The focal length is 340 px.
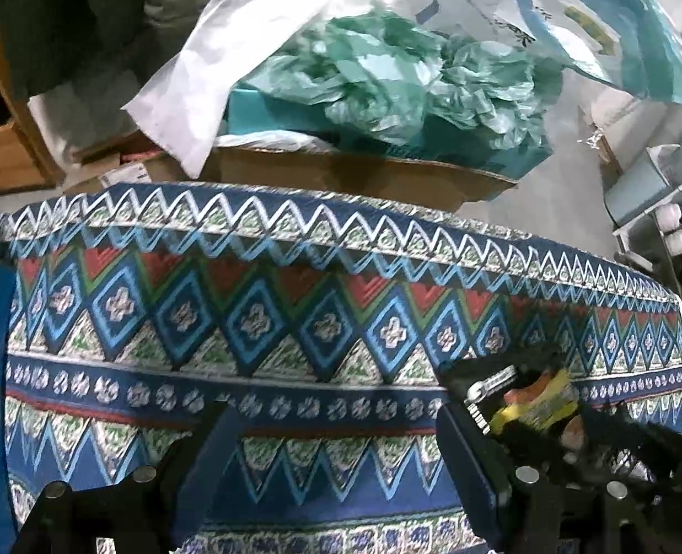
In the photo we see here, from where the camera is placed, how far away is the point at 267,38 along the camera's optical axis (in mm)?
224

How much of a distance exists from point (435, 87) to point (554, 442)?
0.25m

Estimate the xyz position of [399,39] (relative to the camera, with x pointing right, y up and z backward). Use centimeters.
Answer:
(4.9, 19.8, -22.7)

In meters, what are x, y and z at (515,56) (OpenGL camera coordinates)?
(0.142, 0.187, -0.208)

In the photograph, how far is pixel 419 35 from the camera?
0.23 metres

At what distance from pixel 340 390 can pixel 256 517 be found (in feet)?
0.26

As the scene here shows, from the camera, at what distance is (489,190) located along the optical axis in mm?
371

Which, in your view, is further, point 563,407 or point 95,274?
point 563,407

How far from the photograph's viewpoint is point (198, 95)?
9.16 inches

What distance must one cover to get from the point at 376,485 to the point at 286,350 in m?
0.09

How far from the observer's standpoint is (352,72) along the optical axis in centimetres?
20.2

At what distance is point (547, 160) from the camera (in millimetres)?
932

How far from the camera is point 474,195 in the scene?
377mm

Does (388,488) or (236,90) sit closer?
(388,488)

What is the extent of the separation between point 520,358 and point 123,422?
0.21 m

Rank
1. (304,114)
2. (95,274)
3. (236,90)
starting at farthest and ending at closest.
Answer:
(304,114)
(236,90)
(95,274)

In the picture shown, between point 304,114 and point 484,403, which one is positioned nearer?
point 484,403

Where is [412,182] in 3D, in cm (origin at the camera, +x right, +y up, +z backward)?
(7.5, 10.0, -34.2)

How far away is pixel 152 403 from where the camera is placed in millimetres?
130

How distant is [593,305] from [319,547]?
0.849 feet

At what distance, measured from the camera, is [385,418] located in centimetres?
16.4

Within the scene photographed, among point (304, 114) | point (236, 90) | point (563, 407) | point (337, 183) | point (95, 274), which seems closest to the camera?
point (95, 274)

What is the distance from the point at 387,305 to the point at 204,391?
0.10 metres
